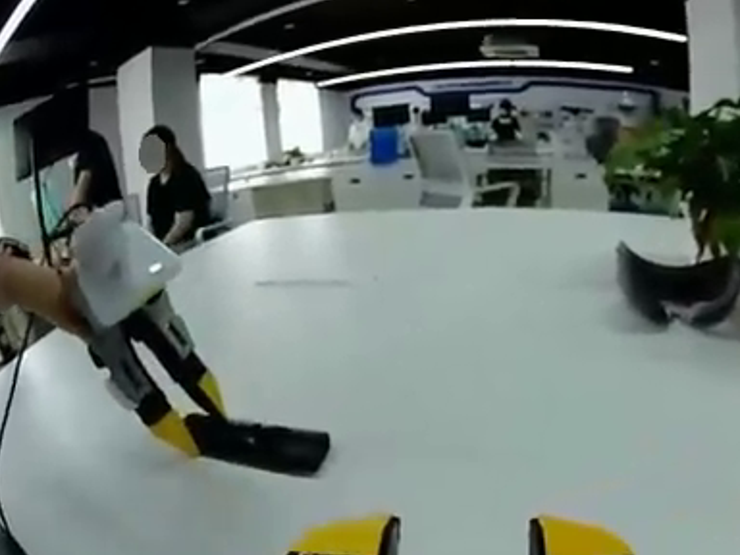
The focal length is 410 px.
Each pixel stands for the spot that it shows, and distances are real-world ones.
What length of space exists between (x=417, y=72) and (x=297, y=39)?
5.313 feet

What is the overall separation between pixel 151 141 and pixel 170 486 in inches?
79.00

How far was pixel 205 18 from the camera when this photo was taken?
9.714ft

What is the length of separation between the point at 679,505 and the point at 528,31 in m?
5.265

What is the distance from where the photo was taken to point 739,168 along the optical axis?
30.8 cm

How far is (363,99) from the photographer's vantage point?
16.734 ft

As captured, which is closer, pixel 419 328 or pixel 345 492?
pixel 345 492

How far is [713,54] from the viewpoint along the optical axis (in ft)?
5.811

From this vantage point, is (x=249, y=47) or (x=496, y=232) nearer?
(x=496, y=232)

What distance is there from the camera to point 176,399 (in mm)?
393

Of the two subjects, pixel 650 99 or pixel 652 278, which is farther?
pixel 650 99

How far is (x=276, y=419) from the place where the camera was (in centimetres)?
34.3

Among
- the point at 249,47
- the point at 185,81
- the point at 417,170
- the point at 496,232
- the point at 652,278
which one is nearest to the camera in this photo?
the point at 652,278

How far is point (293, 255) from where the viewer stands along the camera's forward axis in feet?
2.810

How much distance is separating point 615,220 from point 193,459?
1011 millimetres

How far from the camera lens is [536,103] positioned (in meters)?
4.286

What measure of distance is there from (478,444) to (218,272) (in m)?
0.688

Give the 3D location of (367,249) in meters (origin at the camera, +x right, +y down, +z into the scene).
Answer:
(-0.007, -0.056, 0.824)

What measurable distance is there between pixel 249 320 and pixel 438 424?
0.346 meters

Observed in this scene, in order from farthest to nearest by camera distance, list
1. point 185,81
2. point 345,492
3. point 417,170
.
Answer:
point 185,81
point 417,170
point 345,492

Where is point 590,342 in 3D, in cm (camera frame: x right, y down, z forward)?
(23.4, 6.7, 38.5)

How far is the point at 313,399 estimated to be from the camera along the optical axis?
1.196ft

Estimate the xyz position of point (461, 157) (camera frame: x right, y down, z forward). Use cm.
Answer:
(43.2, -60.5, 192.5)
